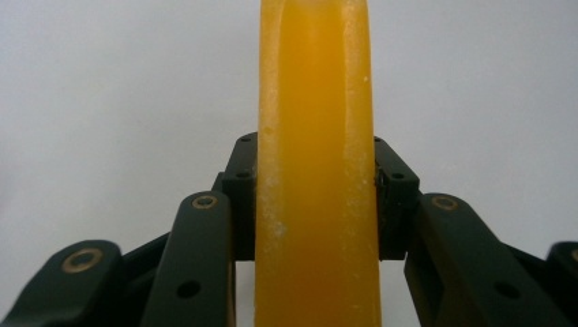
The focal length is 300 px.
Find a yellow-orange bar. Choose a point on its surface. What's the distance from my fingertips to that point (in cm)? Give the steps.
Where the fingertips would meet: at (302, 150), depth ≈ 10.8 cm
Yellow-orange bar: at (315, 255), depth ≈ 7.6 cm
Forward = object depth - fingertip depth = 7.6 - 10.8 = -3.2 cm
Right of the fingertips ≈ 0.2 cm
Down from the fingertips ≈ 2.8 cm
Total distance = sqrt(forward^2 + right^2 + down^2) = sqrt((-3.2)^2 + 0.2^2 + 2.8^2) = 4.3 cm
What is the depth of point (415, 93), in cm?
18.7
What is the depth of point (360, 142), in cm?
8.4
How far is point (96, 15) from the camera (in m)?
0.181
